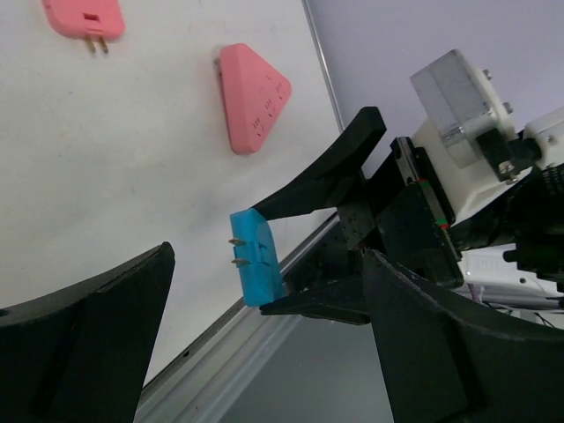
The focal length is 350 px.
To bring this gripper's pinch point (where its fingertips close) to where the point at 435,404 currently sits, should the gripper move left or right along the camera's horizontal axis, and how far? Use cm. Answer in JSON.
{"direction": "right", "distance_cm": 4.2}

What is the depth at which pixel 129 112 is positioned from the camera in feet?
1.157

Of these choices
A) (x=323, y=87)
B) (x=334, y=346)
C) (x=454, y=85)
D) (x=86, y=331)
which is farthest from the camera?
(x=323, y=87)

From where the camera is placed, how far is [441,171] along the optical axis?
0.188 meters

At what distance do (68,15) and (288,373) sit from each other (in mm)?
502

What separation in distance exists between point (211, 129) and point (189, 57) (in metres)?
0.090

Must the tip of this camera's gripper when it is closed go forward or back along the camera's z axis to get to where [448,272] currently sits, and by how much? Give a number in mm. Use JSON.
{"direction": "forward", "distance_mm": 19}

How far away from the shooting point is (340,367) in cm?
62.1

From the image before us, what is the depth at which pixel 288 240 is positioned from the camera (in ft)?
1.775

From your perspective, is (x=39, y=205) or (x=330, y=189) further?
(x=39, y=205)

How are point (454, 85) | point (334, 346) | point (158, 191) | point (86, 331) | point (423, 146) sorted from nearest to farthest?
point (86, 331) → point (454, 85) → point (423, 146) → point (158, 191) → point (334, 346)

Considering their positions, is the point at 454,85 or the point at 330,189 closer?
the point at 454,85

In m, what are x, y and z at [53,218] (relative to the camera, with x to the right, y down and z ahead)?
(-0.194, 0.004, 0.292)

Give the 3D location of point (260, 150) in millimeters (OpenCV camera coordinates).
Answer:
(-30, -93, 507)

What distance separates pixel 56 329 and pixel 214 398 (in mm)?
383

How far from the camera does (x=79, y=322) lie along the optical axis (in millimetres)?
81

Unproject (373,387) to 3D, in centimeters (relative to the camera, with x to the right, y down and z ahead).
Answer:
(19.3, 36.3, 71.6)

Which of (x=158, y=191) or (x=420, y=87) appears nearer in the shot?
(x=420, y=87)

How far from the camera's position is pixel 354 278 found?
0.673 ft

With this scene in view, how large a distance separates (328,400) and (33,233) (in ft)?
1.677

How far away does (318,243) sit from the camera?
585 millimetres

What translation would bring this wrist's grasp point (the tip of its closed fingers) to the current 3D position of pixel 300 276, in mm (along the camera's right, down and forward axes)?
(36, 79, 388)

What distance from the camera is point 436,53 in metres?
0.619

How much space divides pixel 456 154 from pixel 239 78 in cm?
33.3

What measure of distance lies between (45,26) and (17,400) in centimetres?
34.5

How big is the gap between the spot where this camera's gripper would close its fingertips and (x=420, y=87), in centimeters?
10.1

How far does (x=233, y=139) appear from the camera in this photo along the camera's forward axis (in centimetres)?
45.2
